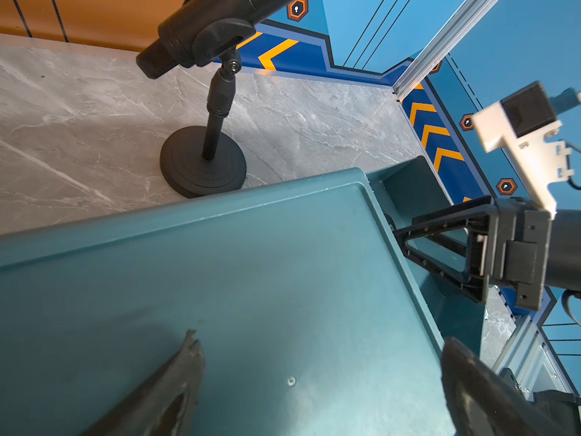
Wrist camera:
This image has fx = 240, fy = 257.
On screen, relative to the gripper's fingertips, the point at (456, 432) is lower.
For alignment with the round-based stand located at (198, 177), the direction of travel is left.
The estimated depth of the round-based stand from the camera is 335 mm.
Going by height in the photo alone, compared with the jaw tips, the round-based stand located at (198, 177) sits higher.
